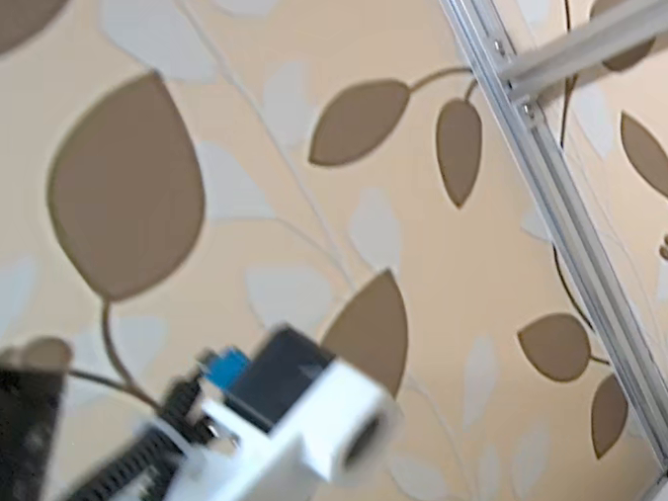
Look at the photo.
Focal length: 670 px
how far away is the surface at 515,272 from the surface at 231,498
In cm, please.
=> The distance is about 50.1 cm.
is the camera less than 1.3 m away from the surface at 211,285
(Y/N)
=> Y
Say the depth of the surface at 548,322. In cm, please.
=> Close to 67.5 cm.
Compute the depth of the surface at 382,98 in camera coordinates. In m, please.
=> 0.633 m from the camera.
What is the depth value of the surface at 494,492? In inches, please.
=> Its depth is about 25.0 in.
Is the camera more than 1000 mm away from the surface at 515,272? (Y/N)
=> N
